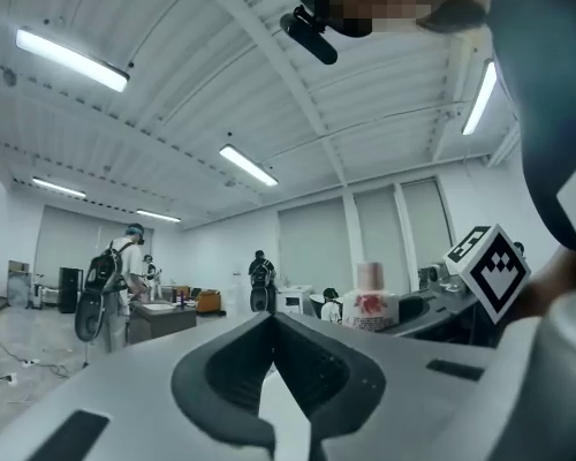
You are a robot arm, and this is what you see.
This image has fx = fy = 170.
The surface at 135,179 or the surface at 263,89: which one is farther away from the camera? the surface at 135,179
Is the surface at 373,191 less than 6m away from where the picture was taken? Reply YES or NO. YES
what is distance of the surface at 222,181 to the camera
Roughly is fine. about 3.0m
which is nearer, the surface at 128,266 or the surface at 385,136 the surface at 128,266
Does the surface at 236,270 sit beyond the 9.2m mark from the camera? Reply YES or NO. NO
